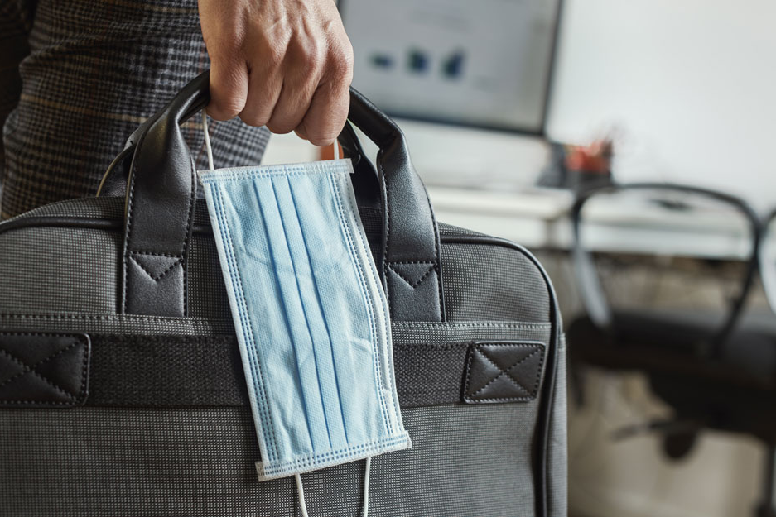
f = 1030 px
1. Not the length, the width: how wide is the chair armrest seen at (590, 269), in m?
0.259 m
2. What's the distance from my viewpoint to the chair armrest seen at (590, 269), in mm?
1426 mm
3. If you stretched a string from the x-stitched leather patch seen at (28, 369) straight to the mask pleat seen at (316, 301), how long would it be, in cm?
17.5 cm
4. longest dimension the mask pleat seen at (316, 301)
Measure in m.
0.167 m
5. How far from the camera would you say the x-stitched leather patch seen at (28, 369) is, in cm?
57.2 cm
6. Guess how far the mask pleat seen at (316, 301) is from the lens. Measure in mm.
640 mm
